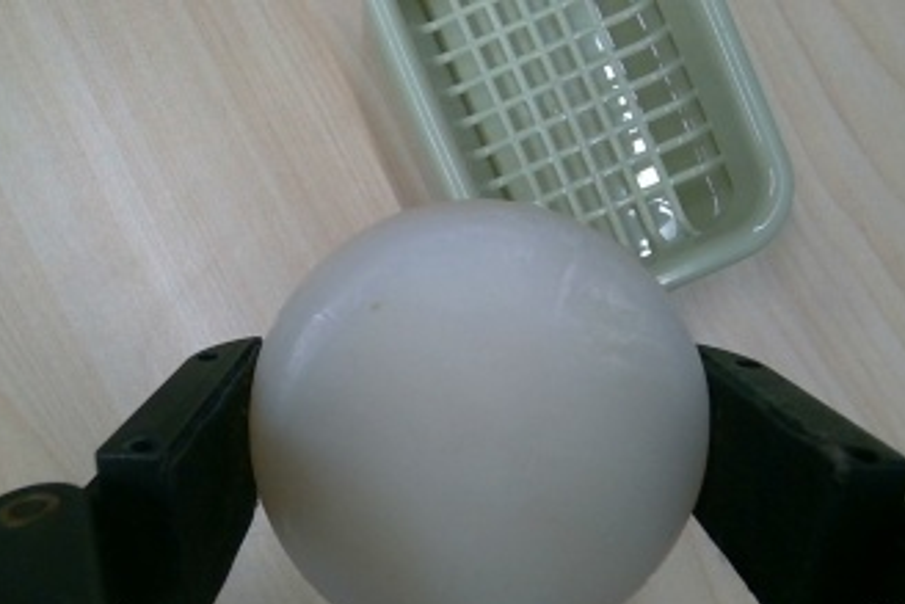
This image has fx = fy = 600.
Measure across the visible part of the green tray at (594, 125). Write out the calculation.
Actual size ≈ 9.5 cm
Opposite edges: (418, 144), (782, 144)
Size in the image = 782 - 418 = 364 px
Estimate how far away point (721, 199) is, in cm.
16.9
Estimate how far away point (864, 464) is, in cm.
6.3
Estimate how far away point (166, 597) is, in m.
0.07
